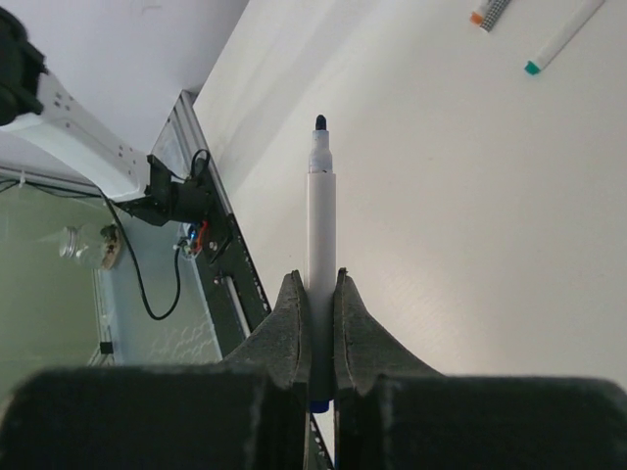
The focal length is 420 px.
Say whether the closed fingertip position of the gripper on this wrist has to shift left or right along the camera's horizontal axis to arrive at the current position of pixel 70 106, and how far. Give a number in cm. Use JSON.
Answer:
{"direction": "left", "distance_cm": 25.9}

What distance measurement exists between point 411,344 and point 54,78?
1.441 ft

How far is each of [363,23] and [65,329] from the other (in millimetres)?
1464

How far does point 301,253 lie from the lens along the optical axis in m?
0.522

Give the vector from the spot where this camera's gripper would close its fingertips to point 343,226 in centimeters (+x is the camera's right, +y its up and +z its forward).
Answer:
(3.0, 2.6, 32.5)

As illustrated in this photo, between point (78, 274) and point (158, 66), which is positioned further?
point (78, 274)

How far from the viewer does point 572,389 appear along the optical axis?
0.033m

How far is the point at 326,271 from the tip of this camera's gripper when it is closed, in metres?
0.032

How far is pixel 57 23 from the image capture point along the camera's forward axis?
0.710 meters

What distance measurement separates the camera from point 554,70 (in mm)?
325

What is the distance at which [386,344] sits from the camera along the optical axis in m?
0.087

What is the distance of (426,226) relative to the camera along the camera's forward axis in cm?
39.3

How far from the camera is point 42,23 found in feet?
2.307

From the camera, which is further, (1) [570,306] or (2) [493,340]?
(2) [493,340]

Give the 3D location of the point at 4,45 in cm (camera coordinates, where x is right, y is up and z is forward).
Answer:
(-26.6, 16.4, 37.1)

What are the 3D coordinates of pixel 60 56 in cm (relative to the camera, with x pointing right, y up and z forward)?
(-44.3, 31.3, 74.8)

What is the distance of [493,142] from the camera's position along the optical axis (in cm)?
35.5

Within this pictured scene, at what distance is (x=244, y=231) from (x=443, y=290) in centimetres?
33.7

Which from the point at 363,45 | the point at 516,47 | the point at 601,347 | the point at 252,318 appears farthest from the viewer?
the point at 252,318

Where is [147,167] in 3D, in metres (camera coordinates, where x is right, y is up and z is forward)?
(-0.229, 0.093, 0.592)

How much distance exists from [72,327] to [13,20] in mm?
1339

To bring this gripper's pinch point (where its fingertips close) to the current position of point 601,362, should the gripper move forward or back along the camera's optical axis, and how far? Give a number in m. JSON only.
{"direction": "forward", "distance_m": 0.124}

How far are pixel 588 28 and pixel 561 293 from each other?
202 millimetres

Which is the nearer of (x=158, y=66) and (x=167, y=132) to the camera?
(x=158, y=66)

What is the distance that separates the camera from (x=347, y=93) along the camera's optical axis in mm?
502

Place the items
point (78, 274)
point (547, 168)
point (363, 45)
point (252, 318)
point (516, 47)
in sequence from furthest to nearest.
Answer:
point (78, 274) → point (252, 318) → point (363, 45) → point (516, 47) → point (547, 168)

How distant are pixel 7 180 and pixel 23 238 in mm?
261
